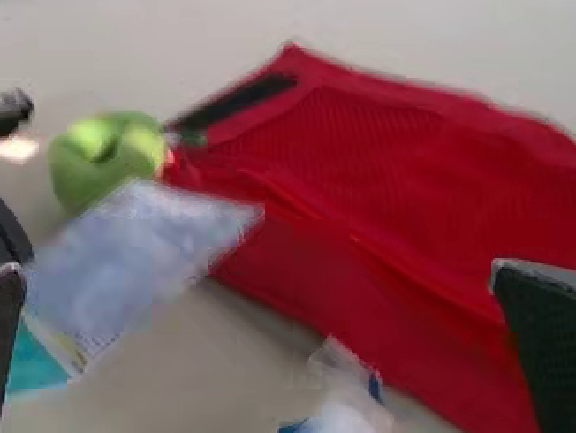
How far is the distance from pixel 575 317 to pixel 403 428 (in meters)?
0.15

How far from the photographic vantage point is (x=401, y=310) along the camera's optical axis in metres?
0.25

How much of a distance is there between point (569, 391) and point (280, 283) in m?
0.18

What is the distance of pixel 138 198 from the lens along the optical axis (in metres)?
0.24

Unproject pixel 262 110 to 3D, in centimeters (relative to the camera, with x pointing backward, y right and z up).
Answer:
(-36.5, -1.4, 5.5)

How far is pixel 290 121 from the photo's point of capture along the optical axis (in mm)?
355

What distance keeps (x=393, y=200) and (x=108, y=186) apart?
124 millimetres

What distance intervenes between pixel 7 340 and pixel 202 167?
22.6 cm

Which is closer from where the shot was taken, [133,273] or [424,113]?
[133,273]

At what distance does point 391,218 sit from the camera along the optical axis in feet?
0.95

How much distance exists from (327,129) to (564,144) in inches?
4.16

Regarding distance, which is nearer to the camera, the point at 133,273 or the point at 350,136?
the point at 133,273

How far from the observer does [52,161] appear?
31.5 cm

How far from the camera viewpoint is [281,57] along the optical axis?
16.41 inches

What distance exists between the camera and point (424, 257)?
0.890 feet

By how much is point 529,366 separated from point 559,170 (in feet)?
0.77

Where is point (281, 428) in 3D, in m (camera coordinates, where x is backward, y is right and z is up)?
(-0.204, -0.002, -0.063)

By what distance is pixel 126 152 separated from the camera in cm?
30.7

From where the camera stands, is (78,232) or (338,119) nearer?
(78,232)

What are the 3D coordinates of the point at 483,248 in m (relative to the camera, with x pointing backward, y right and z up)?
(-0.276, 0.074, -0.013)

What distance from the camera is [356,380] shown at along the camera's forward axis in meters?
0.24
